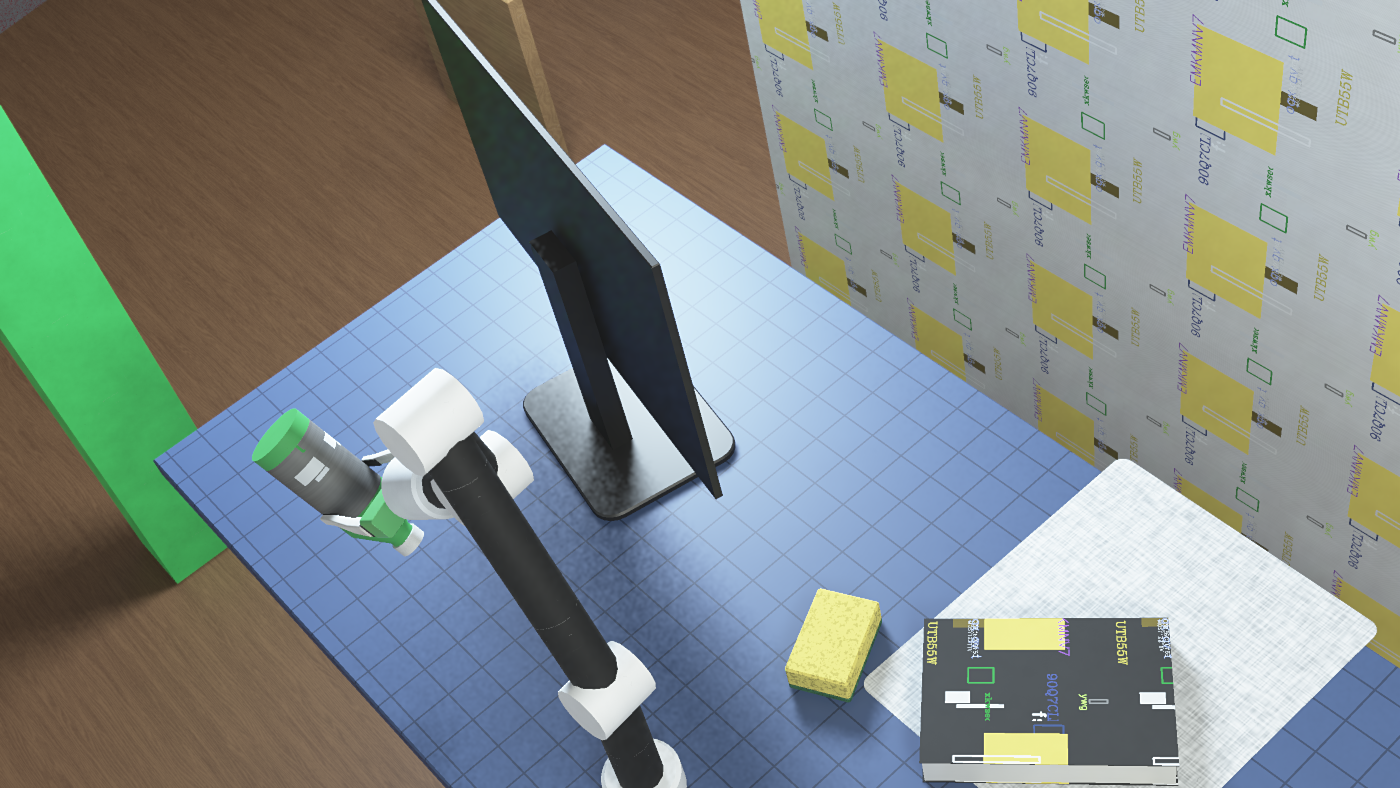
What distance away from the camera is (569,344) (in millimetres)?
1787

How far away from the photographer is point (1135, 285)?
1.974 meters

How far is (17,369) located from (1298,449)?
2.482 m

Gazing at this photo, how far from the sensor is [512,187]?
1.796 metres

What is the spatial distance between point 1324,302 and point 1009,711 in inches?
21.39

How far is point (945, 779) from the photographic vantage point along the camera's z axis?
155.6 centimetres

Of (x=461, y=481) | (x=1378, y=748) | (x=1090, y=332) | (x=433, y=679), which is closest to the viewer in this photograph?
(x=461, y=481)

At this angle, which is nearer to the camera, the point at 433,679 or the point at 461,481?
the point at 461,481

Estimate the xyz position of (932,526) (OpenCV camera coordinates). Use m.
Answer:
(0.232, 0.132, 1.743)

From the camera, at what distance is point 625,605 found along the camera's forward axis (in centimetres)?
174.6

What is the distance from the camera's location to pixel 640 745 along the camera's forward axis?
1514 millimetres

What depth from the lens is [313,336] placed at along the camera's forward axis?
3319 millimetres

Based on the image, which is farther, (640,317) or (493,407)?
(493,407)

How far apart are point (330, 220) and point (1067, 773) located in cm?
237.7

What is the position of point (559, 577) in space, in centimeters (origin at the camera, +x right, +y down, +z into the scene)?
(-11.3, 14.7, 140.5)

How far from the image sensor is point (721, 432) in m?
1.859

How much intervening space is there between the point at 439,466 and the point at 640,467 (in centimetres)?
54.1
